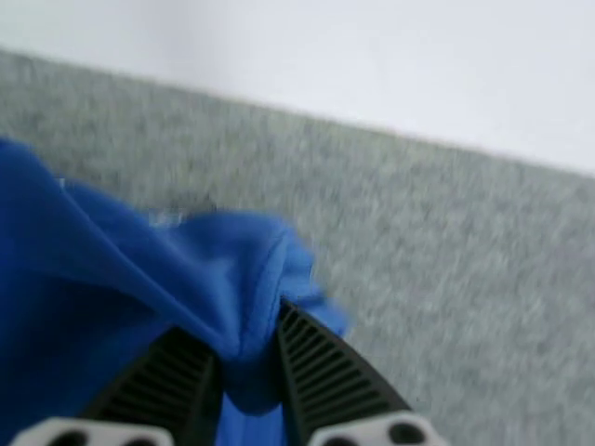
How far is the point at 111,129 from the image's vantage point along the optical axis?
28.1cm

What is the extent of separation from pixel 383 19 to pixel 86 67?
214mm

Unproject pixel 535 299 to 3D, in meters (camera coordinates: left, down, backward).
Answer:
(-0.143, 0.048, -0.248)

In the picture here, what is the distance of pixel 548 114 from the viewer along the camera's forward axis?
283mm

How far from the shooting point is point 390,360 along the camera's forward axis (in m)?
0.219

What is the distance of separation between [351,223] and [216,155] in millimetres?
100

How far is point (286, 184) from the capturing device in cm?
27.2

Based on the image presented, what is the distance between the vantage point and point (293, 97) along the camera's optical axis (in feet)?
1.008

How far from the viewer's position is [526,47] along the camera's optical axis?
0.254 m

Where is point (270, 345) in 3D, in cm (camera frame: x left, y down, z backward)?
(0.6, 3.4, -11.1)

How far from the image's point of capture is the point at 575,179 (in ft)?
0.997

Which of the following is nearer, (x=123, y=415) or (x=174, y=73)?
(x=123, y=415)

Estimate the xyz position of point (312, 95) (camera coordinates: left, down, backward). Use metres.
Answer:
(-0.015, -0.088, -0.303)

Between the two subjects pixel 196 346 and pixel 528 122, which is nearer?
pixel 196 346

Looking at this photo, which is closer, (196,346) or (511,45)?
(196,346)

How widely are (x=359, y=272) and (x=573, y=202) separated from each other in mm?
169

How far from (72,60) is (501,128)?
1.038 feet

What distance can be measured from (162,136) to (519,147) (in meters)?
0.252

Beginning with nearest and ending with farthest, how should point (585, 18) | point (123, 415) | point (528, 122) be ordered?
point (123, 415) → point (585, 18) → point (528, 122)

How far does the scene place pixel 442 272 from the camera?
24.9 cm

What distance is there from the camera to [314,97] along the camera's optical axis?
0.997 feet

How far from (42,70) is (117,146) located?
9.8cm

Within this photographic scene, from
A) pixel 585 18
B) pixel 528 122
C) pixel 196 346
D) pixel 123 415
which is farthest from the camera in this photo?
pixel 528 122
